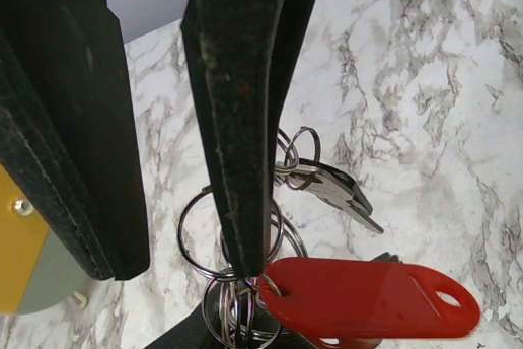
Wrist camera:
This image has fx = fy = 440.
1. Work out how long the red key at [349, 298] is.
4.6 cm
